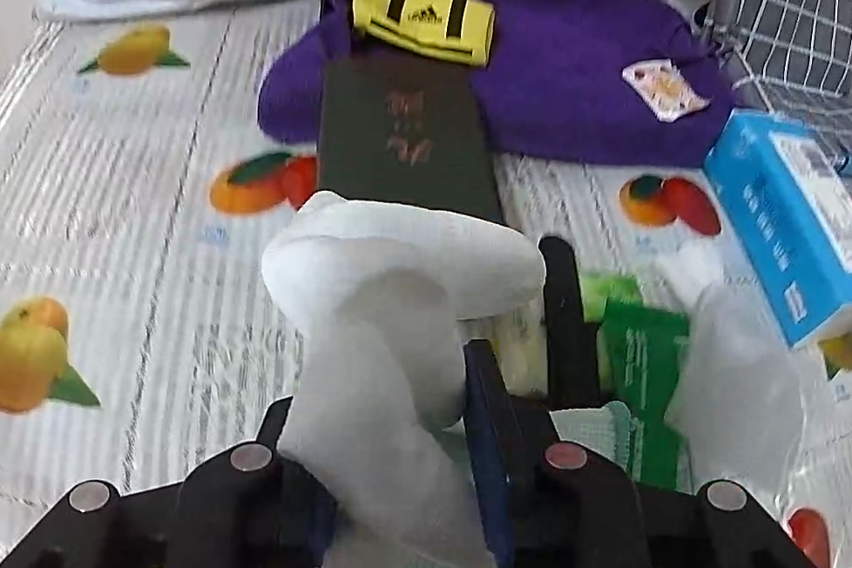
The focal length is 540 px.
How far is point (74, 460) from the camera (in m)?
0.179
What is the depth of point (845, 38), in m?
0.451
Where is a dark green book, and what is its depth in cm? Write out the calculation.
Location: (406, 138)
Opposite edges: (321, 113), (487, 140)
Apparent size = sqrt((487 - 321)^2 + (140 - 113)^2) = 168 px
Real size ≈ 7.8 cm
Depth = focal length * real size / apparent size = 540 * 7.8 / 168 = 25.1 cm
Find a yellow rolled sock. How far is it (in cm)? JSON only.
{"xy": [423, 20], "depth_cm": 38.6}
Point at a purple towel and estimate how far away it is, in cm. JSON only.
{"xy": [545, 85], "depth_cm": 37.9}
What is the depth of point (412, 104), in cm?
25.4
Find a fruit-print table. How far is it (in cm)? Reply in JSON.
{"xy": [84, 225], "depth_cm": 25.6}
